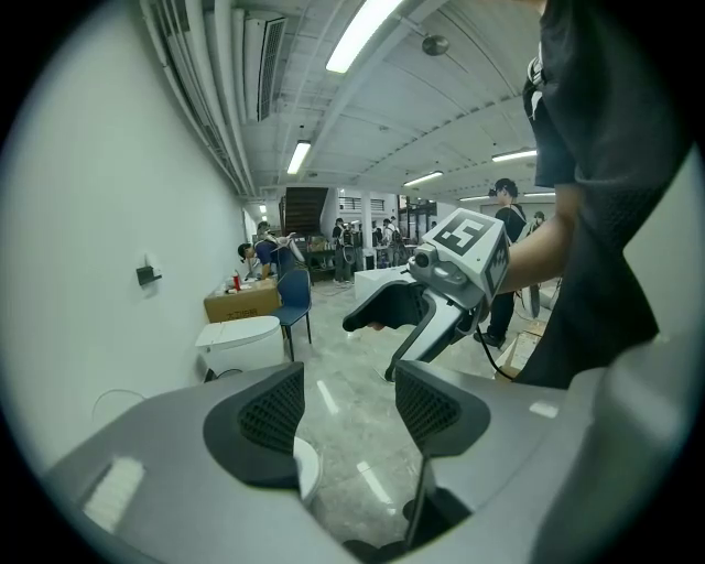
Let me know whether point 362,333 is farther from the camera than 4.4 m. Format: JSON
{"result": false}
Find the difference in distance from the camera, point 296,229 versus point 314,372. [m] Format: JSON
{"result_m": 3.56}
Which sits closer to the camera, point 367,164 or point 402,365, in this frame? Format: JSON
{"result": "point 402,365"}
